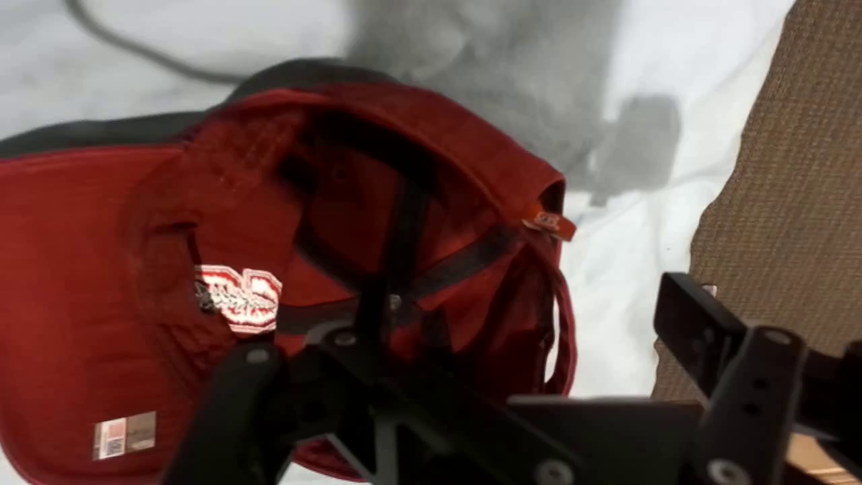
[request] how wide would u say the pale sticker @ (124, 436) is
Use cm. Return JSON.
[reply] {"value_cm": 1.6}
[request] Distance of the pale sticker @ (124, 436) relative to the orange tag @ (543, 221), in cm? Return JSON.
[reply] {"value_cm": 21.0}
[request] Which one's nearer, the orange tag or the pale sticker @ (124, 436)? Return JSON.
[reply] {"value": "orange tag"}
